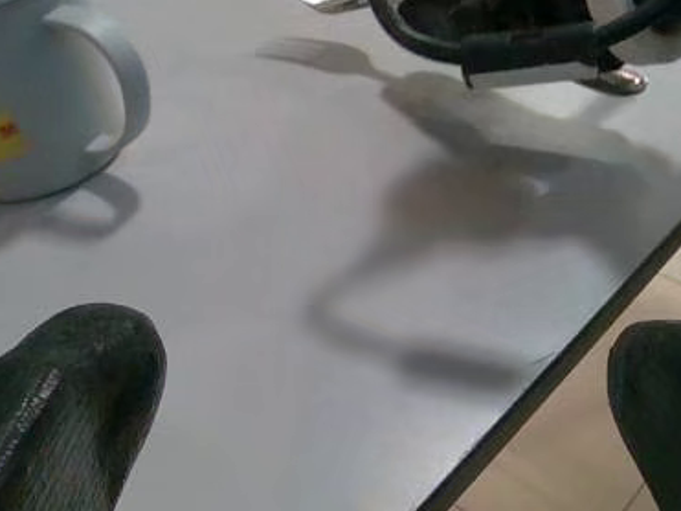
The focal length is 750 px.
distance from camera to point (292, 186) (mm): 279
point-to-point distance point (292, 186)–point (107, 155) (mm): 71
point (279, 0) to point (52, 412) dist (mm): 358
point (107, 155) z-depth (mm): 278
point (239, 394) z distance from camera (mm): 209
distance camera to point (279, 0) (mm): 395
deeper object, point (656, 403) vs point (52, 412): point (656, 403)
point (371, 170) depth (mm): 284
